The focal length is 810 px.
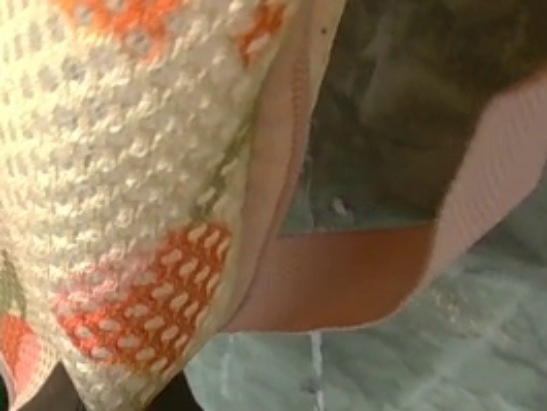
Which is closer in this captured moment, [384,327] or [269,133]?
[269,133]

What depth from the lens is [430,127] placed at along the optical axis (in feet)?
0.452

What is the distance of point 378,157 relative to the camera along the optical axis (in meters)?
0.151

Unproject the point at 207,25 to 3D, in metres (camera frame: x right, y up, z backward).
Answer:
(-0.006, 0.016, -0.075)

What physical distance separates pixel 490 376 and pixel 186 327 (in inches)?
3.30

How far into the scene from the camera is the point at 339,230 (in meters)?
0.168

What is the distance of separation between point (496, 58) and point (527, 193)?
0.021 metres

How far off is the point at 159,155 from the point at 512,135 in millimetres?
60

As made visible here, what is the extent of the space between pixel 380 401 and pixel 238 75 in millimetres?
131

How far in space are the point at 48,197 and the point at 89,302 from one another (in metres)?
0.013

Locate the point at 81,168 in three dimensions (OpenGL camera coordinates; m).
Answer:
(-0.020, 0.004, -0.083)

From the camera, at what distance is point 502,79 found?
123mm

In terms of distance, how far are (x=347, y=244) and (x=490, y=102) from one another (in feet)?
0.149

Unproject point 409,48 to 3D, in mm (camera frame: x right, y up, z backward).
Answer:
(21, 24, -133)

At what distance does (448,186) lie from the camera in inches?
5.59

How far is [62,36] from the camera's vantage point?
7.7 centimetres

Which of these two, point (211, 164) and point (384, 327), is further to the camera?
point (384, 327)

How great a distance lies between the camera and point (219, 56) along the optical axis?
7.7cm

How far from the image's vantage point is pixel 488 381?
0.161 m

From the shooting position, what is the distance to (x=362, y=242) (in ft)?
0.523
